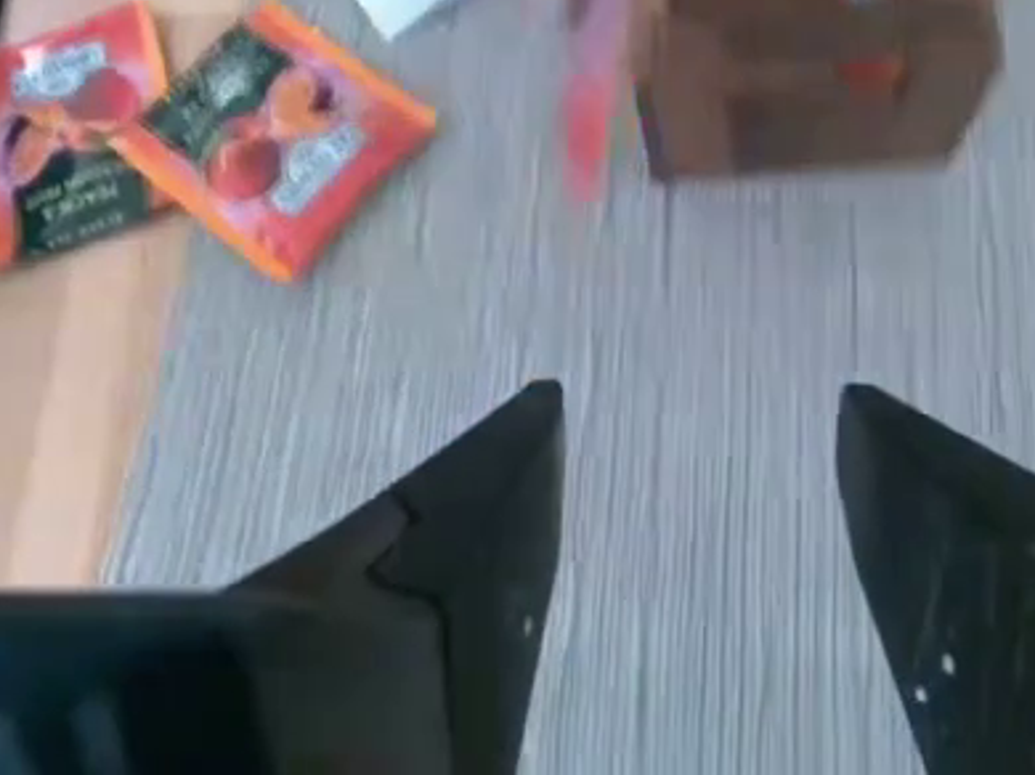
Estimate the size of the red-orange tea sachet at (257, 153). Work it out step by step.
Physical size ≈ 6.4 cm
Endpoints: (198, 218), (350, 55)
Size in pixels = √((350 − 198)² + (218 − 55)²) = 223 px
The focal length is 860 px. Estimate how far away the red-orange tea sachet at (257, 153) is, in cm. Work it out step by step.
Depth = focal length × physical size / size in pixels = 860 × 6.4 / 223 = 24.7 cm
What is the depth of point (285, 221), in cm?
23.6
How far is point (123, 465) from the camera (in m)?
0.226
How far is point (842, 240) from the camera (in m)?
0.221
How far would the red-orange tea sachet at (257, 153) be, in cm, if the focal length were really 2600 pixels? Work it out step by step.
Depth = focal length × physical size / size in pixels = 2600 × 6.4 / 223 = 74.6 cm
